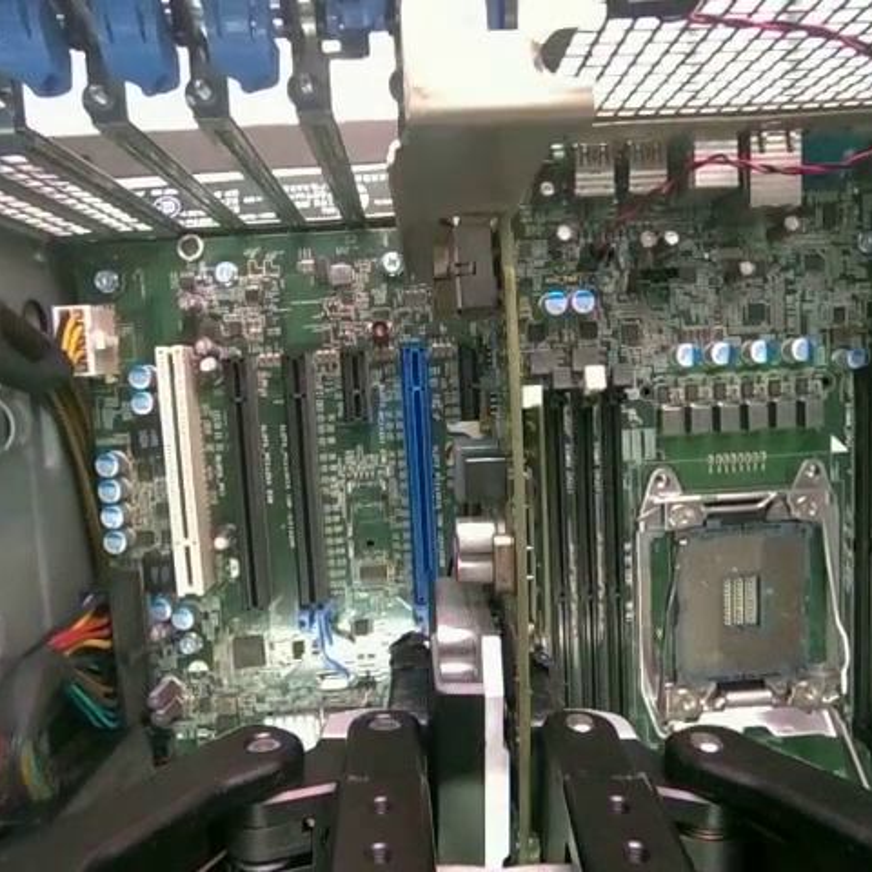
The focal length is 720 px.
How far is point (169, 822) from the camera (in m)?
0.082
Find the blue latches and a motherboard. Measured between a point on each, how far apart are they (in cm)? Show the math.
Blue latches: pixel (140, 37), depth: about 12.5 cm
Motherboard: pixel (344, 489), depth: about 25.7 cm
Offset across the image: about 9.1 cm
Depth offset = 25.7 - 12.5 = 13.2 cm
Straight-line distance = sqrt(offset across the image^2 + depth offset^2) = sqrt(9.1^2 + 13.2^2) = 16.0 cm
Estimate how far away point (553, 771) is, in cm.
9.5
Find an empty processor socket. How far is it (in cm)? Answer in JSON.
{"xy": [743, 609], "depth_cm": 26.3}
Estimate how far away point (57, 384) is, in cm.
20.6
